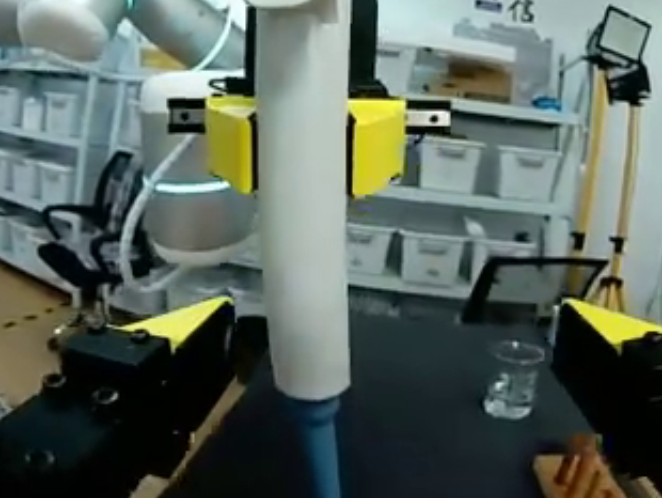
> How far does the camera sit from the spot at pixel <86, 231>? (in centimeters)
231.3 centimeters, roughly.
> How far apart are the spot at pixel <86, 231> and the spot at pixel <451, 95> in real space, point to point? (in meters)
That's roughly 2.084 meters.
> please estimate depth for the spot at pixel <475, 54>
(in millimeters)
It's about 1859 millimeters away.
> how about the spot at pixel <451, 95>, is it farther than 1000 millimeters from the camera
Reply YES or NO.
YES.
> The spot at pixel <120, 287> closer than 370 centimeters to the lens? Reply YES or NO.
YES.
